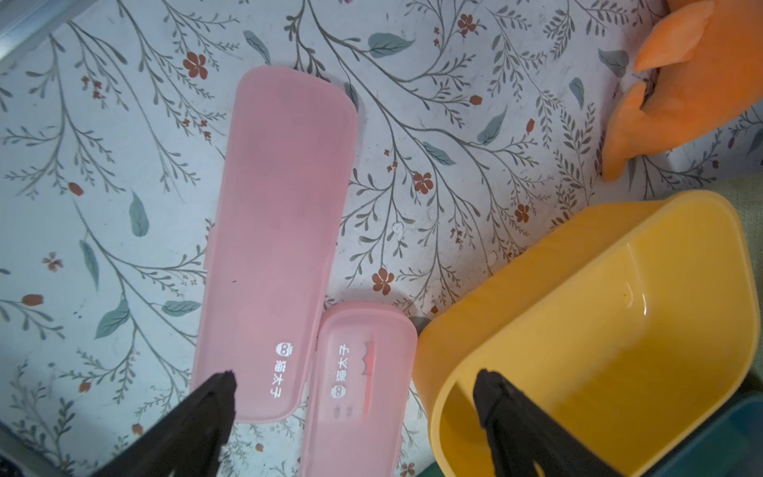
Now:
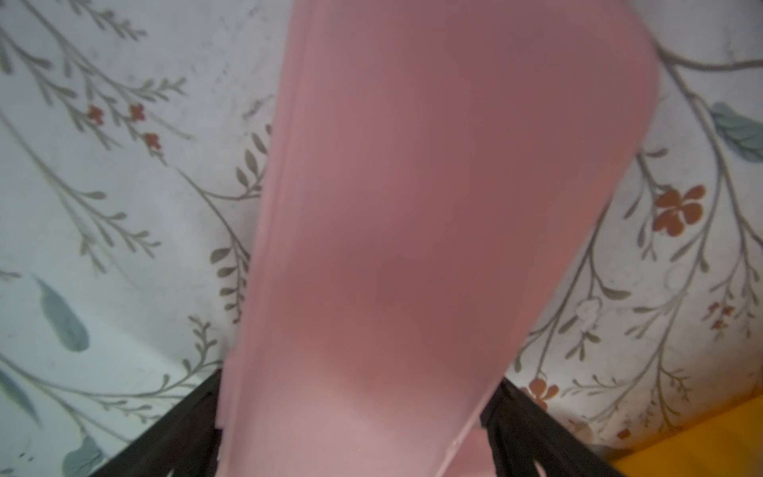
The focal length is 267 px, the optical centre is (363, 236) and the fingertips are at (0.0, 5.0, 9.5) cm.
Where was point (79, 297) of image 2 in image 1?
[151, 204]
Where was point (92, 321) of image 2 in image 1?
[153, 218]
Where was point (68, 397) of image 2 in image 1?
[123, 267]
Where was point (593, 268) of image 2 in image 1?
[395, 206]
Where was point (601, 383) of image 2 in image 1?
[414, 272]
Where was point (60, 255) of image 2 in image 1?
[149, 181]
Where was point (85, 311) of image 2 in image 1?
[152, 212]
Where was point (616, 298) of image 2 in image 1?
[409, 223]
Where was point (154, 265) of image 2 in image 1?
[194, 189]
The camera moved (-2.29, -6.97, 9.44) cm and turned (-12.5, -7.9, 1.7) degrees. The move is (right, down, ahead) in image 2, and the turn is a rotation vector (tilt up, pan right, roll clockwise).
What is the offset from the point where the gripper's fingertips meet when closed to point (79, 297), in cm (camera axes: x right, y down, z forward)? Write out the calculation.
Same point in image 1: (151, 204)
Lens distortion: small
Corrected for the turn = (151, 204) rotated by (12.5, 7.9, -1.7) degrees = (196, 154)
Parallax in y = 154 - 297 = -143 px
Pixels from centre = 154 - 236 = -82 px
Depth = (focal length × move down - pixels from centre × move ahead) / parallax = (267 × (-6.97) - (-82) × 9.44) / (-143) = (-1860.99 - (-774.08)) / (-143) = -1086.91 / (-143) = 7.6 cm
Right of the camera = (x - centre x) × depth / focal length = (79 - 363) × 7.6 / 267 = -8.1 cm
Down from the camera = (y - centre y) × depth / focal length = (297 - 236) × 7.6 / 267 = 1.7 cm
Offset = (right, down, depth) - fingertips = (-8.1, 1.7, 7.6) - (0.0, 5.0, 9.5) = (-8.1, -3.3, -1.9) cm
Between the fingers? no
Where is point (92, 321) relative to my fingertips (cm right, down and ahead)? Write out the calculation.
Same point in image 1: (153, 218)
Lens distortion: small
Corrected for the turn = (153, 218) rotated by (12.5, 7.9, -1.7) degrees = (200, 168)
Parallax in y = 168 - 321 = -153 px
Pixels from centre = 168 - 236 = -68 px
Depth = (focal length × move down - pixels from centre × move ahead) / parallax = (267 × (-6.97) - (-68) × 9.44) / (-153) = (-1860.99 - (-641.92)) / (-153) = -1219.07 / (-153) = 8.0 cm
Right of the camera = (x - centre x) × depth / focal length = (92 - 363) × 8.0 / 267 = -8.1 cm
Down from the camera = (y - centre y) × depth / focal length = (321 - 236) × 8.0 / 267 = 2.5 cm
Offset = (right, down, depth) - fingertips = (-8.1, 2.5, 8.0) - (0.0, 5.0, 9.5) = (-8.1, -2.5, -1.5) cm
Between the fingers? no
